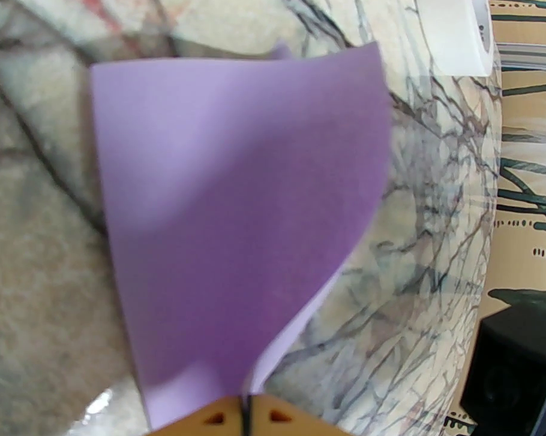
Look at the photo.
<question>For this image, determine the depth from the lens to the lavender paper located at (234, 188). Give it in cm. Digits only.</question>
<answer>10.0</answer>
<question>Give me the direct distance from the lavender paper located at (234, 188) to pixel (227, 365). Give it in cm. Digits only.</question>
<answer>4.6</answer>
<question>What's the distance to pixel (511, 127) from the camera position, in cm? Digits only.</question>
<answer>61.6</answer>
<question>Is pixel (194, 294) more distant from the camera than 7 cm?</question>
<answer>yes</answer>
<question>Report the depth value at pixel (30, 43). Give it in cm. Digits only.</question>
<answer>6.3</answer>
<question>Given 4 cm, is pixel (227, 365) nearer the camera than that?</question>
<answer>no</answer>
